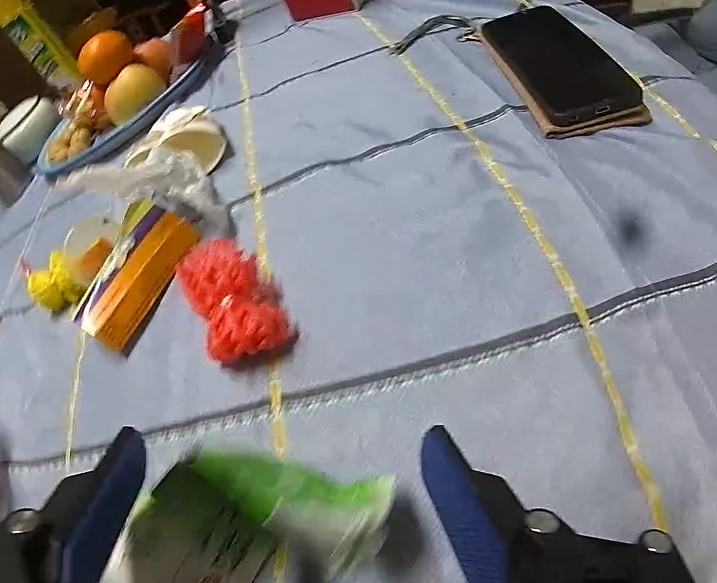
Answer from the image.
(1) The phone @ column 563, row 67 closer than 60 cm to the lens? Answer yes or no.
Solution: yes
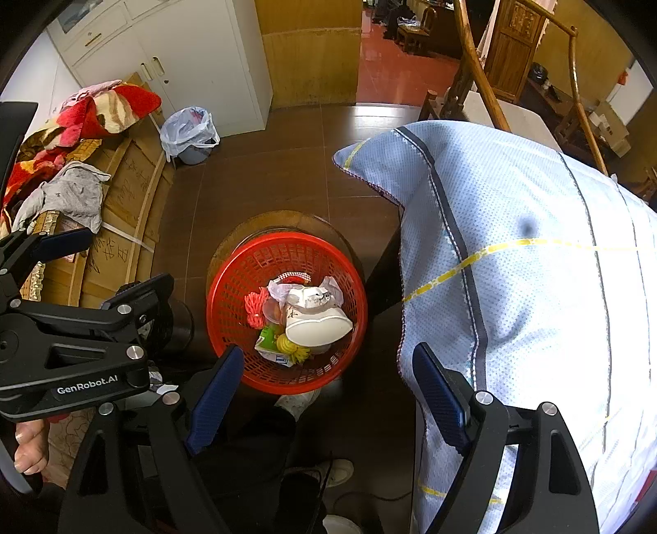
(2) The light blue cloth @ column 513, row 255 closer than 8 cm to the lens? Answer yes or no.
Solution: no
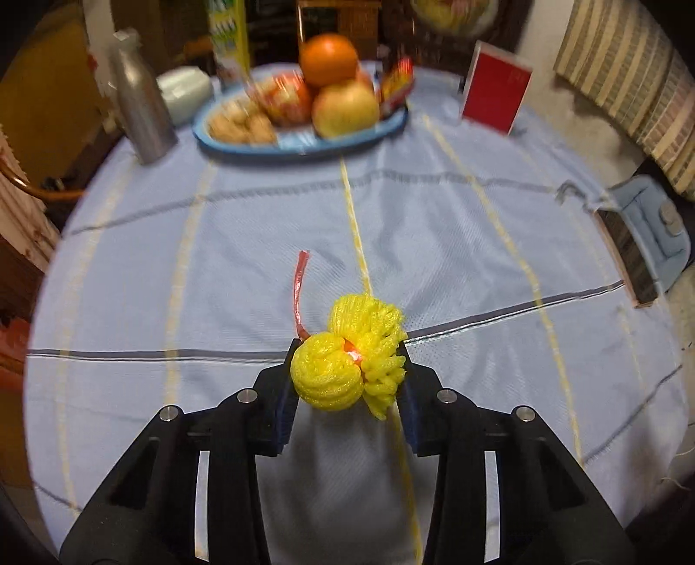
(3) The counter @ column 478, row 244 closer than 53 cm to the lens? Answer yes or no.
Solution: yes
